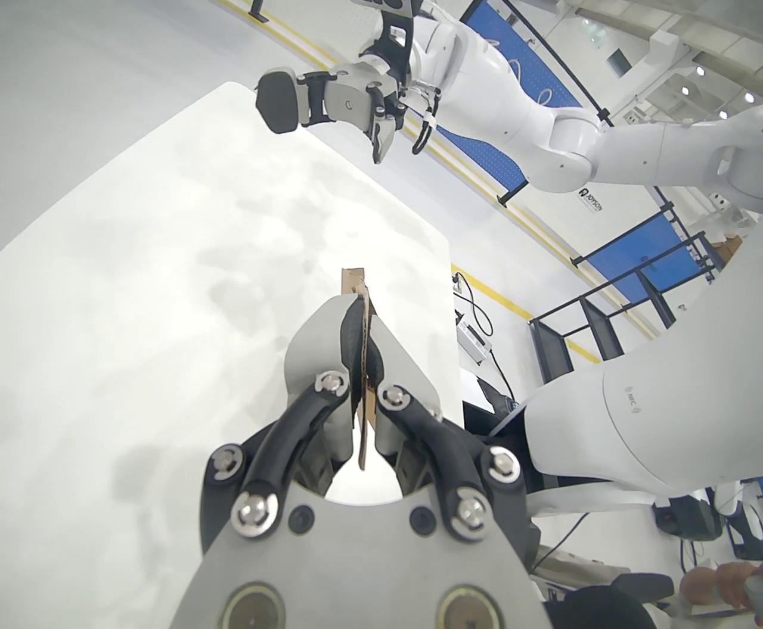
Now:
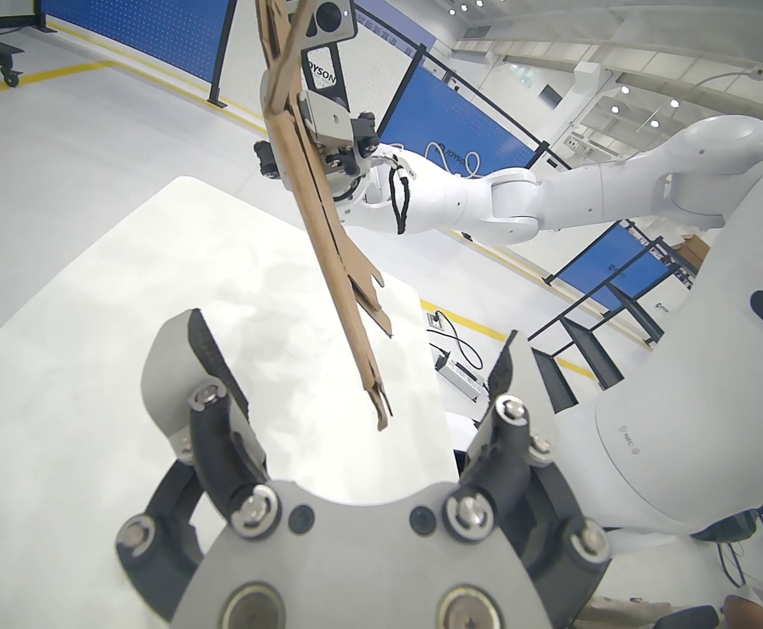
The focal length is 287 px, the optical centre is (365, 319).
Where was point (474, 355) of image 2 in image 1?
[486, 322]
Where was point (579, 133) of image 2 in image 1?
[642, 109]
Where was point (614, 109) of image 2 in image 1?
[684, 91]
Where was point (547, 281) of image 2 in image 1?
[574, 262]
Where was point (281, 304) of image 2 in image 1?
[319, 225]
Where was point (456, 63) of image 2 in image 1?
[524, 6]
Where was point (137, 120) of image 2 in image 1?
[175, 27]
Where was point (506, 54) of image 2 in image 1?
[580, 6]
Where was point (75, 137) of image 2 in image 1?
[112, 40]
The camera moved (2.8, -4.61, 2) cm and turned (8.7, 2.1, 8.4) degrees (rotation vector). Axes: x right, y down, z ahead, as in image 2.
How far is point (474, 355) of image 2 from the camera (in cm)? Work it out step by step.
Match in image 1: (486, 322)
Lens distortion: small
Without the rotation = (486, 322) rotated by (-8.7, -2.1, -8.4) degrees = (477, 348)
Disparity in y = 348 − 355 = -7 px, too small to triangulate
Depth ≈ 183.9 cm
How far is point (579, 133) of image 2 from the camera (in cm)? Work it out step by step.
Match in image 1: (642, 109)
Lens distortion: too large to triangulate
Depth ≈ 421.5 cm
